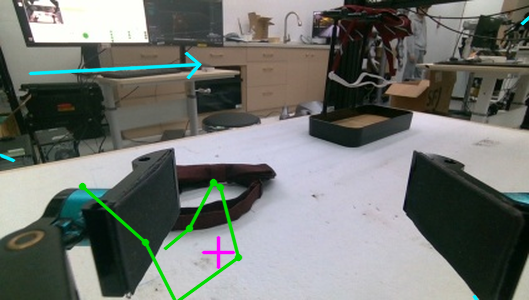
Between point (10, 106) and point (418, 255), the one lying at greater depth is point (10, 106).
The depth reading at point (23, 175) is 0.305 metres.
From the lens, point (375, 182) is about 0.296 metres away.
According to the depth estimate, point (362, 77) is 0.450 metres from the camera.
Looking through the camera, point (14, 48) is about 2.249 metres away.
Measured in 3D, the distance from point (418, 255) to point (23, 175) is 0.401 metres.
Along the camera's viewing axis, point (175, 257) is 0.186 metres out.
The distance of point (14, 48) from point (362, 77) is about 2.973 metres.
